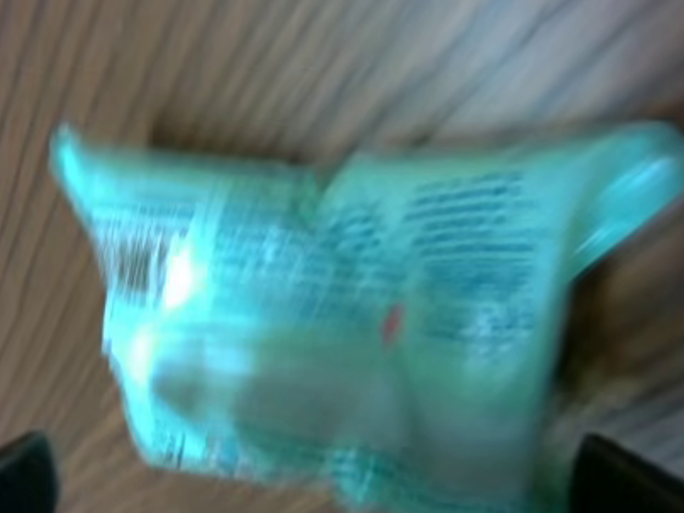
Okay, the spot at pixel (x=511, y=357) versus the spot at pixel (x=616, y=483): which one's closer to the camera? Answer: spot at pixel (x=616, y=483)
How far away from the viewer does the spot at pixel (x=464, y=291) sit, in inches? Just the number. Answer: 4.4
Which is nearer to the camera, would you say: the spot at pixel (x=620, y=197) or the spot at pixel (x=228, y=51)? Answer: spot at pixel (x=620, y=197)
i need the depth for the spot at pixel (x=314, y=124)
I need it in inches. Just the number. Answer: 4.9
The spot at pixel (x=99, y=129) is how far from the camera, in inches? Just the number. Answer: 6.0
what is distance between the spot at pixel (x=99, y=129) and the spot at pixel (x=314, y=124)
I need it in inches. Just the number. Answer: 2.7
